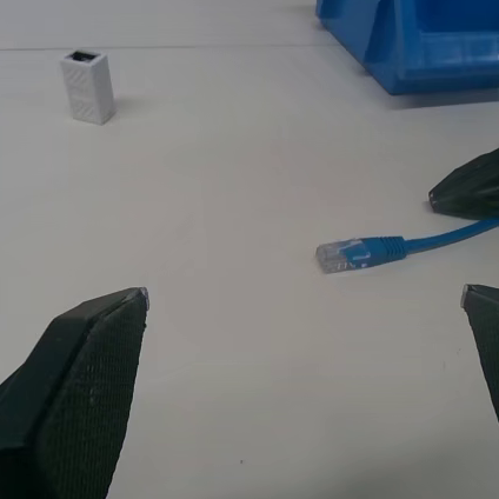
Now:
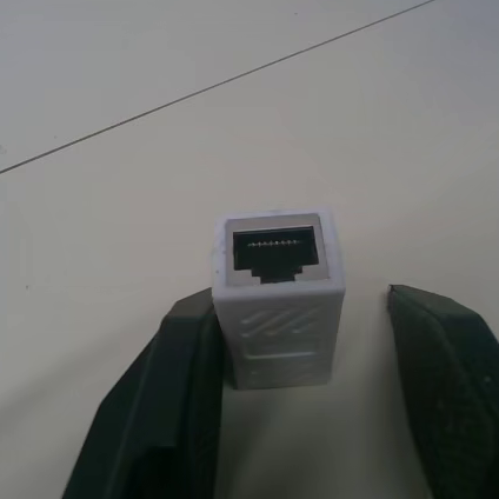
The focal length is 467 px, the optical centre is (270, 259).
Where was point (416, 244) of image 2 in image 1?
[141, 109]
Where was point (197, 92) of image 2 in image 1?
[116, 47]
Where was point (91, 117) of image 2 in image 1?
[65, 42]
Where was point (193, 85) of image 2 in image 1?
[117, 44]
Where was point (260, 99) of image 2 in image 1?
[140, 57]
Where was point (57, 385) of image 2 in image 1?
out of view
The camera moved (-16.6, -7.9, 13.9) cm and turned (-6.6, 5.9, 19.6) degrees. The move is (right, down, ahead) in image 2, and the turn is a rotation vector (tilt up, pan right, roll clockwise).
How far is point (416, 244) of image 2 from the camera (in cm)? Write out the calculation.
Same point in image 1: (141, 109)
Lens distortion: small
Without the rotation = (141, 109) rotated by (6.6, -5.9, -19.6) degrees = (25, 107)
Disparity in x = 25 − 416 = -391 px
Pixels from centre = 25 − 270 = -245 px
Depth = (focal length × move right − pixels from centre × move ahead) / disparity = (467 × (-16.6) − (-245) × 13.9) / (-391) = (-7752.2 − (-3405.5)) / (-391) = -4346.7 / (-391) = 11.1 cm
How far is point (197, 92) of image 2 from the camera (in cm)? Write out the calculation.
Same point in image 1: (116, 47)
Lens distortion: small
Without the rotation = (116, 47) rotated by (6.6, -5.9, -19.6) degrees = (-29, 48)
Disparity in x = -29 − 197 = -226 px
Pixels from centre = -29 − 270 = -299 px
Depth = (focal length × move right − pixels from centre × move ahead) / disparity = (467 × (-16.6) − (-299) × 13.9) / (-226) = (-7752.2 − (-4156.1)) / (-226) = -3596.1 / (-226) = 15.9 cm
